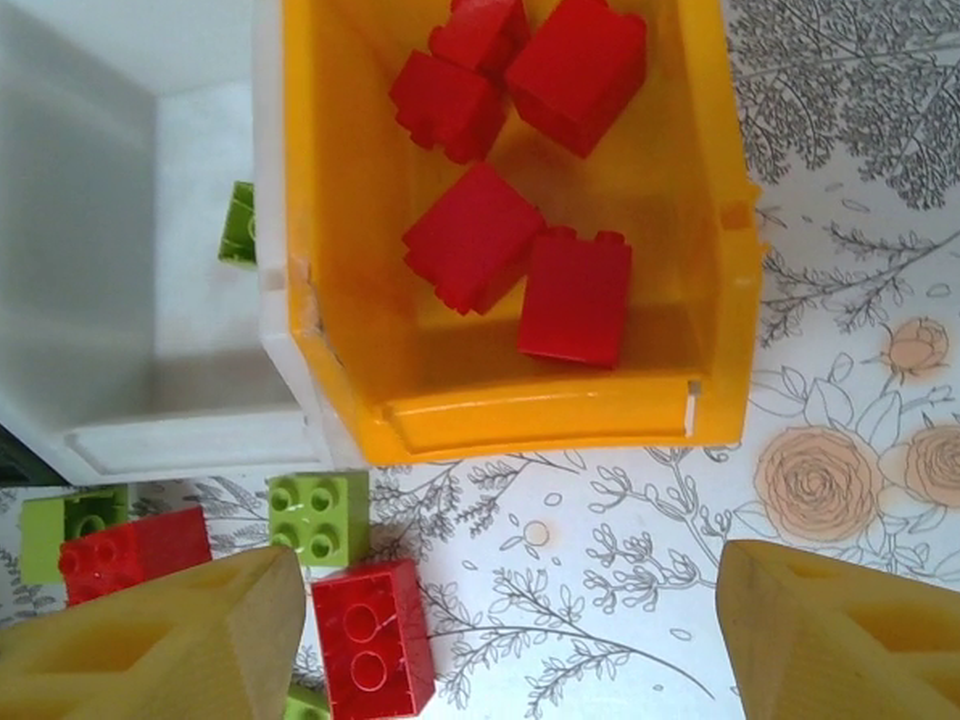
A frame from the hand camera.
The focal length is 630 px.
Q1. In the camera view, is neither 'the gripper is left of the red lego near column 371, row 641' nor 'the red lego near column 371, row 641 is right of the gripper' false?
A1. No

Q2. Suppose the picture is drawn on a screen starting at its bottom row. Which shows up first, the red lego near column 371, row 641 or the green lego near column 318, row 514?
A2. The red lego

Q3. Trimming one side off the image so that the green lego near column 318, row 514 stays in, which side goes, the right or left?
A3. Right

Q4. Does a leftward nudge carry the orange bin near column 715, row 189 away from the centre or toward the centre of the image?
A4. Toward the centre

